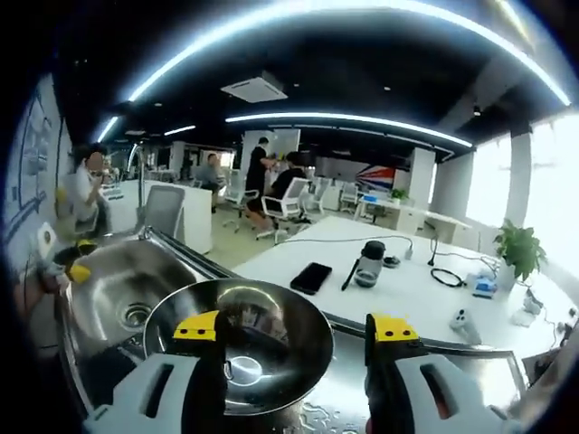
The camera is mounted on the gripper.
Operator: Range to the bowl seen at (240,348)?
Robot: 212 millimetres from the camera.
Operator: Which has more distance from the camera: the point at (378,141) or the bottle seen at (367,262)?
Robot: the point at (378,141)
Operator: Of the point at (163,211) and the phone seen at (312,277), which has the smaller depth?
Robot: The phone seen at (312,277) is closest.
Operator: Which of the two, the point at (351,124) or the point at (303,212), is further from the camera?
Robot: The farther one is the point at (351,124).
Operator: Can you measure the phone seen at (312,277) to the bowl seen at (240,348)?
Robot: I'd say 341 millimetres.
